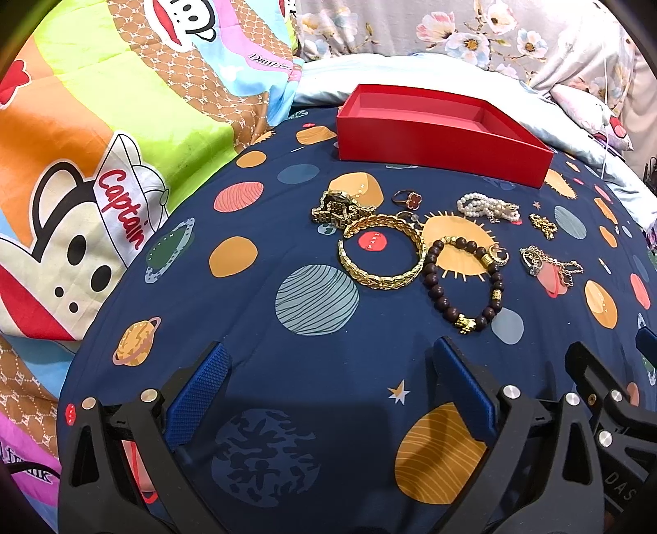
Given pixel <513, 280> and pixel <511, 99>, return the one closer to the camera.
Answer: Pixel <513, 280>
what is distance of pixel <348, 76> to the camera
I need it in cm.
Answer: 46.5 centimetres
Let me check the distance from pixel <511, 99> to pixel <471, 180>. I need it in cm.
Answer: 66.8 centimetres
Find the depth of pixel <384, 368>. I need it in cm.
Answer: 11.3 centimetres
